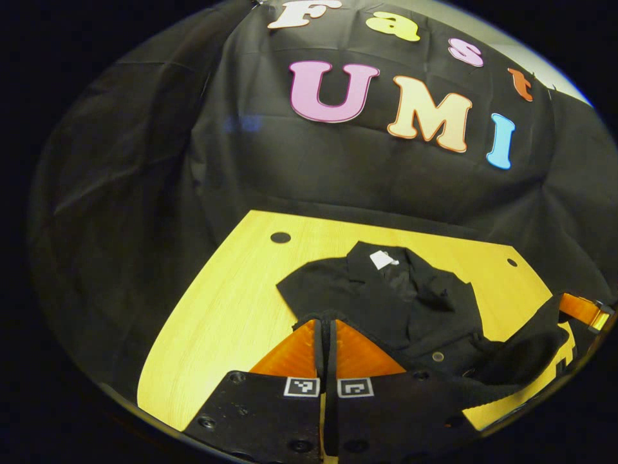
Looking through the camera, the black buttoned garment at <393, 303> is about 31.6 cm away.
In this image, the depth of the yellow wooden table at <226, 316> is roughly 28.2 cm.
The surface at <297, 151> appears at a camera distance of 68.2 cm.
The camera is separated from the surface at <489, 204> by 63.4 cm.
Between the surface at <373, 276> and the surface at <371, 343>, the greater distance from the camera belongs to the surface at <373, 276>.
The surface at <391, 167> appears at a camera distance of 65.7 cm.
